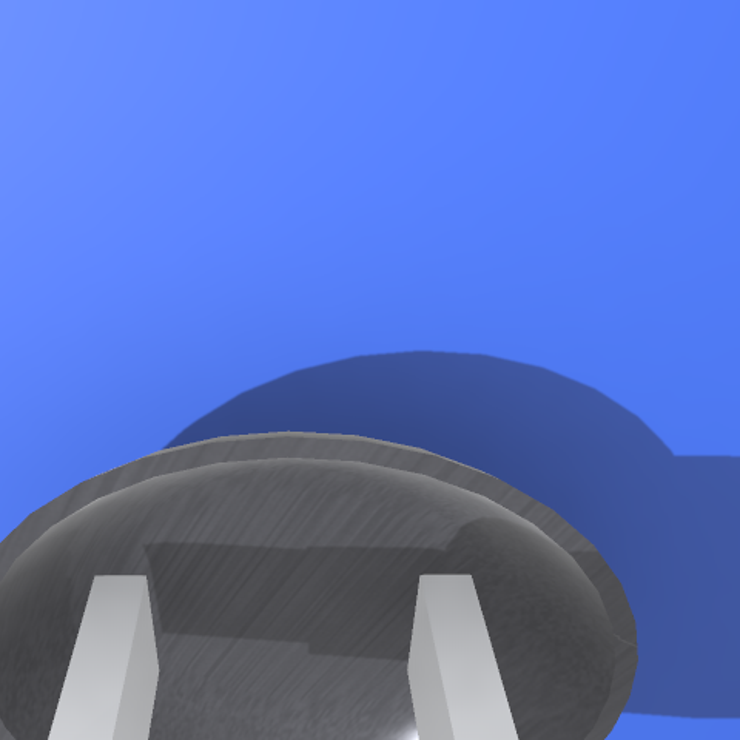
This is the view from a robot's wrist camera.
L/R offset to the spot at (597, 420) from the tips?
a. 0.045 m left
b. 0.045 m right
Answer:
b.
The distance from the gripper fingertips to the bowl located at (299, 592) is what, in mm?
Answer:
7 mm
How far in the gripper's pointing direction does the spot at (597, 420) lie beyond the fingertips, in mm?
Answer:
8 mm
